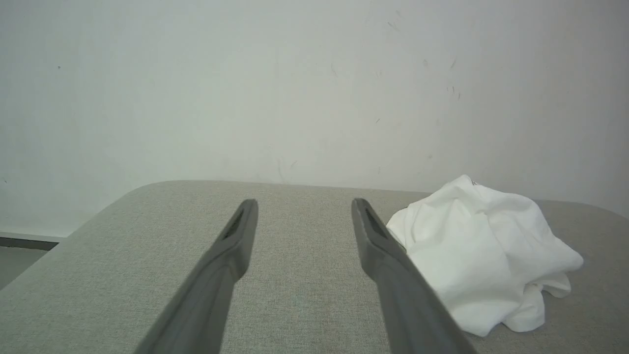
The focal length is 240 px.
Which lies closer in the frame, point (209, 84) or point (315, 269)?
point (315, 269)

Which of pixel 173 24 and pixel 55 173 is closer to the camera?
pixel 173 24

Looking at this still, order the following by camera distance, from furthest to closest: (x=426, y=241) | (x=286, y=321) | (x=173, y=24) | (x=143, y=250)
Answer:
(x=173, y=24) → (x=143, y=250) → (x=426, y=241) → (x=286, y=321)

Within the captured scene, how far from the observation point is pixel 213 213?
382 millimetres

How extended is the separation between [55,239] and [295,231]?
962 millimetres

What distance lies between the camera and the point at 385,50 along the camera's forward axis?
0.522 m

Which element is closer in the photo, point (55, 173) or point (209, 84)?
point (209, 84)

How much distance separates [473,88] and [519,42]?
13.0cm

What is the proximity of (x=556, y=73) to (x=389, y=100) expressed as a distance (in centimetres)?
39.2

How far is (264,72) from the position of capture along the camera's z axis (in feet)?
1.794

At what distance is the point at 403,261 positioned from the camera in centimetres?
7.1

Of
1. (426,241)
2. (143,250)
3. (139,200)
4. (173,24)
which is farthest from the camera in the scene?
(173,24)

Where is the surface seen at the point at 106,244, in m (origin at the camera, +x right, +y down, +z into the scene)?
(-0.277, 0.097, 0.314)

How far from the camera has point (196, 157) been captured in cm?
64.0

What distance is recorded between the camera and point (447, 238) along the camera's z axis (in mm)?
232

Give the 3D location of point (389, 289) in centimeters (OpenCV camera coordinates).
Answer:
(2.2, 3.4, 6.8)

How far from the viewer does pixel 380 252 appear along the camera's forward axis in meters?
0.076

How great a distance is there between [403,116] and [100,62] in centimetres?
72.2

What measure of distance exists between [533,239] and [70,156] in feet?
3.245

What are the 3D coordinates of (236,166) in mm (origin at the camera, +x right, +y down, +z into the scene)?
(-206, -12, 650)

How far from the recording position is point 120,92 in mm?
567

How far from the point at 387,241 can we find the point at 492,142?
0.688m

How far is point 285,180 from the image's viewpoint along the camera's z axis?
66.5cm
